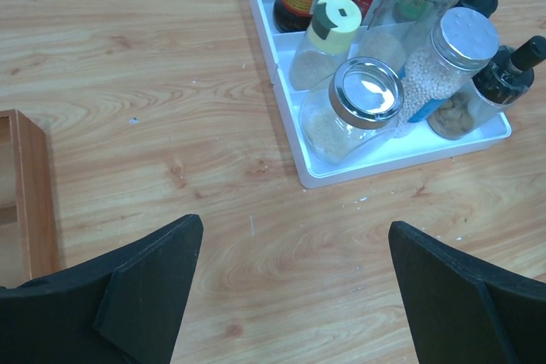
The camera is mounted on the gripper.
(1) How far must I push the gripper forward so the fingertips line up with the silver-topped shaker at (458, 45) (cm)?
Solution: Approx. 18cm.
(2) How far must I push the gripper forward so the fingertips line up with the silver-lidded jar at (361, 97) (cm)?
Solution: Approx. 17cm.
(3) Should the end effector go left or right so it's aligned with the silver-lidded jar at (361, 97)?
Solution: Right, no doubt.
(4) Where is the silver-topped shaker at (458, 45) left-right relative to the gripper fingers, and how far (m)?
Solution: That's 0.13m to the right.
